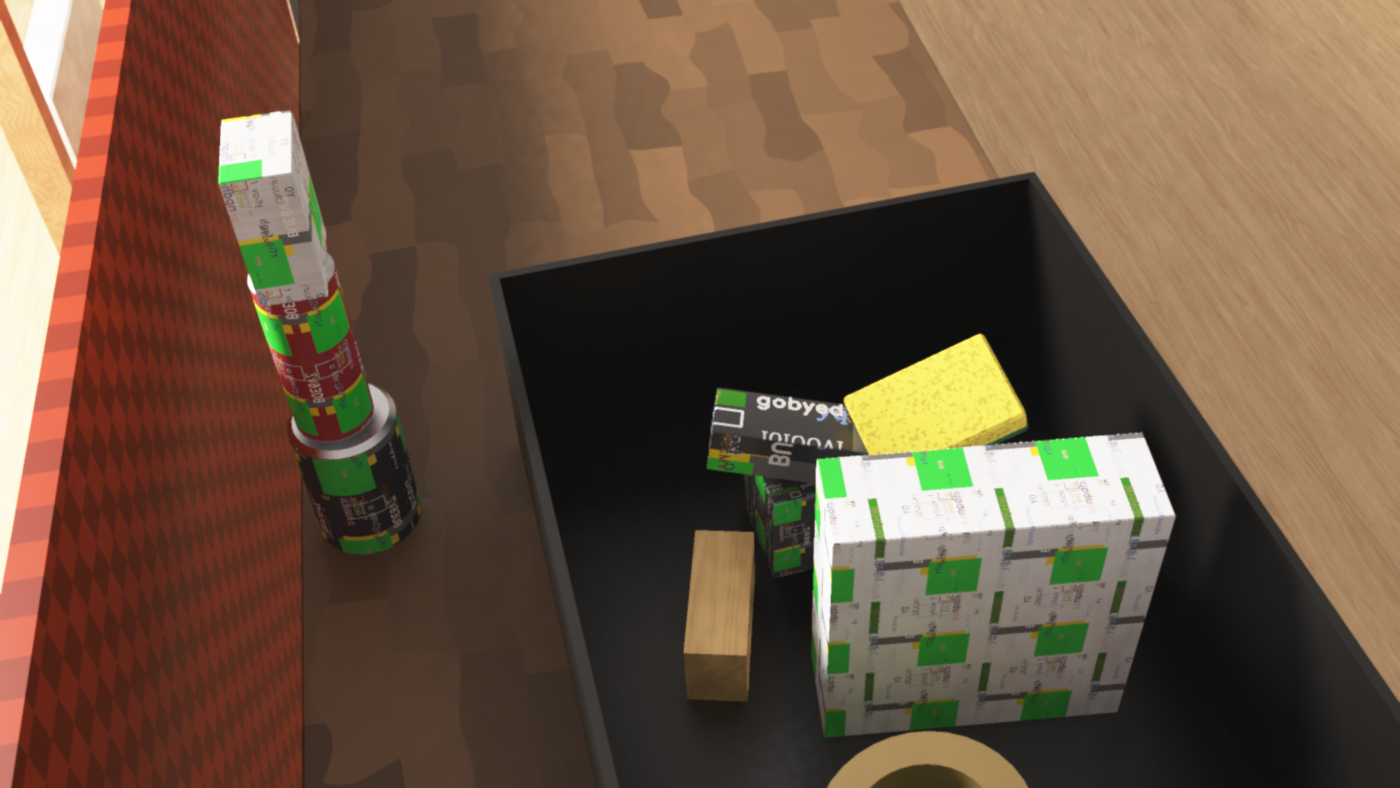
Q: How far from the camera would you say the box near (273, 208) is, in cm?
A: 83.4 centimetres.
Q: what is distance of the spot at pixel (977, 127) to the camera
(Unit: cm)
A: 243.3 centimetres.
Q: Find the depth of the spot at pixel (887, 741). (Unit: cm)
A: 78.2 centimetres.
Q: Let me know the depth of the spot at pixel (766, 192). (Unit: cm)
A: 133.8 centimetres.
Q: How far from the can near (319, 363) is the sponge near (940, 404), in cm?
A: 39.2 centimetres.
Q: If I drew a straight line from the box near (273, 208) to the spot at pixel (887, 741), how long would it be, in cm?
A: 45.1 centimetres.
